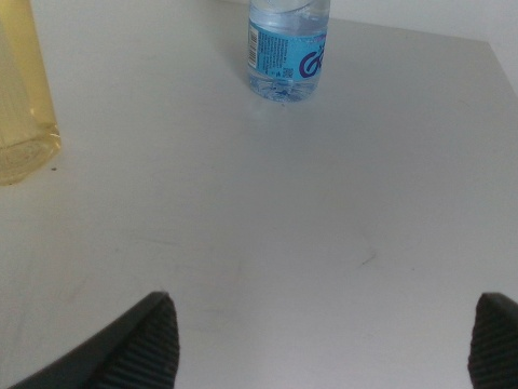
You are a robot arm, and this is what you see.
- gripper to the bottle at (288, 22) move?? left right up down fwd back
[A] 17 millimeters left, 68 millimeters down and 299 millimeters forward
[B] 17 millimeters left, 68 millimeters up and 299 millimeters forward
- [B] 17 millimeters left, 68 millimeters up and 299 millimeters forward
